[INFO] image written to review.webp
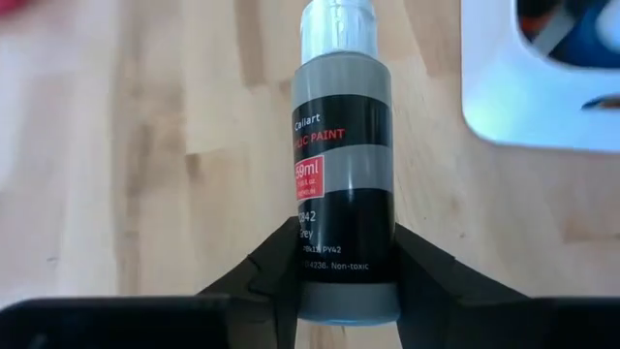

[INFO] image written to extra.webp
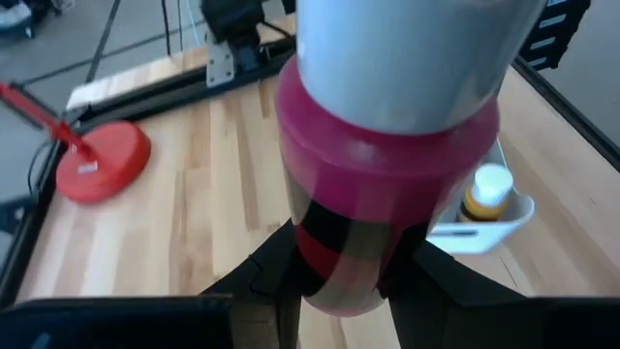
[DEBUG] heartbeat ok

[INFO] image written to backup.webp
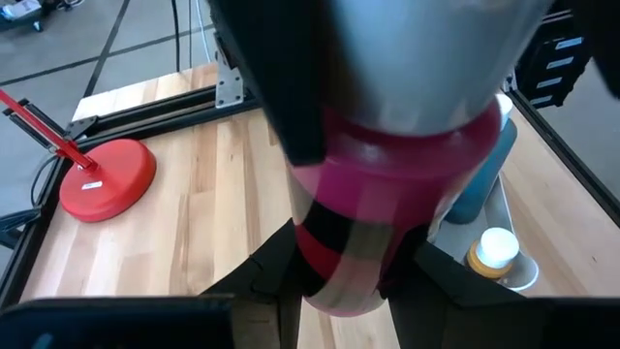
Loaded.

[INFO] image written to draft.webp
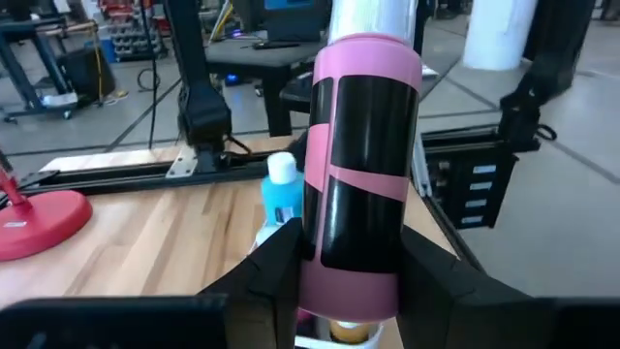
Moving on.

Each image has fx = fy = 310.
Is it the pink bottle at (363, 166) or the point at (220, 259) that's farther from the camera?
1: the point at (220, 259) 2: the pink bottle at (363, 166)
1
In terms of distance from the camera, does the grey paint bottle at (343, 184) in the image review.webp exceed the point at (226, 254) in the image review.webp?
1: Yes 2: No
2
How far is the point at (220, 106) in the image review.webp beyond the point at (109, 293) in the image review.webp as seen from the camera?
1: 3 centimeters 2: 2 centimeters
1
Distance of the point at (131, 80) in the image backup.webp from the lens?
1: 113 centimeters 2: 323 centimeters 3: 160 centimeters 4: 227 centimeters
4
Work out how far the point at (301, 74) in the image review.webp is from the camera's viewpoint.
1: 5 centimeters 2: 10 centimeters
2
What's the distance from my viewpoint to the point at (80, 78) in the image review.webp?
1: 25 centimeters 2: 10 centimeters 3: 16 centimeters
1
